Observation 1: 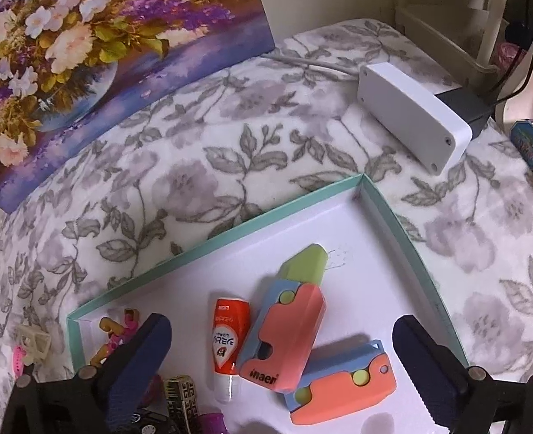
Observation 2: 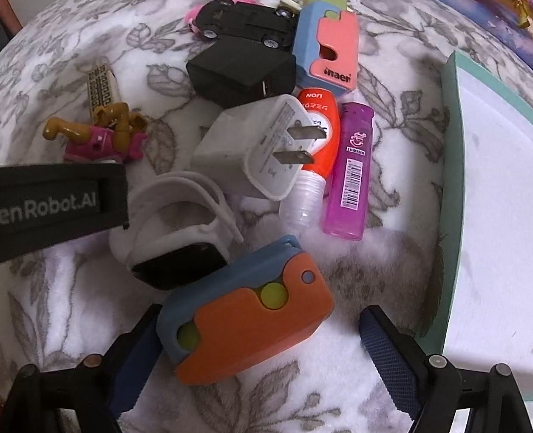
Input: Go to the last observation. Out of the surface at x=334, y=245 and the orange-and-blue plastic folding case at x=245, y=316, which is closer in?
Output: orange-and-blue plastic folding case at x=245, y=316
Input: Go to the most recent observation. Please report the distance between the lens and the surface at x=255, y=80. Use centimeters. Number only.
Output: 11.7
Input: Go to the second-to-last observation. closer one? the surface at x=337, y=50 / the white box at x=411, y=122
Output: white box at x=411, y=122
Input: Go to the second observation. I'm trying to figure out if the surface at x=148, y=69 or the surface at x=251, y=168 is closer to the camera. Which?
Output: surface at x=251, y=168
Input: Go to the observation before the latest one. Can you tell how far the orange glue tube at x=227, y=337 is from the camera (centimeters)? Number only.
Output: 16.1
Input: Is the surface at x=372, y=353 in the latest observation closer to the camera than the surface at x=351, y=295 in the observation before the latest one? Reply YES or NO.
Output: YES.
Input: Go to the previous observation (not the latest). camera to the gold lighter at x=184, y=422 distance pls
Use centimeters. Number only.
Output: 14.1
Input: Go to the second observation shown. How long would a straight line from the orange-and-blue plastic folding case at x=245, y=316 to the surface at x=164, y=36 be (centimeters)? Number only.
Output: 23.1
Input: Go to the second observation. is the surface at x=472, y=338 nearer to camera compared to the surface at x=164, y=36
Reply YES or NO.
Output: YES.
